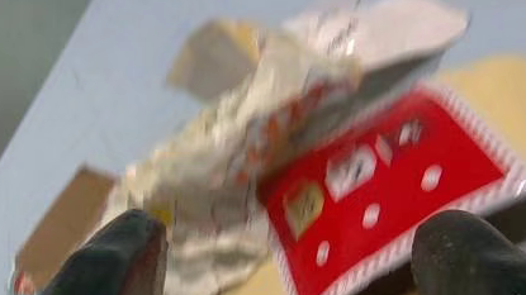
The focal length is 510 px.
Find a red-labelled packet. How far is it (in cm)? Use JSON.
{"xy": [346, 204], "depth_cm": 17.9}
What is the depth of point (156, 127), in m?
0.355
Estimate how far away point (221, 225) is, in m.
0.208
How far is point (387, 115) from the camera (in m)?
0.195
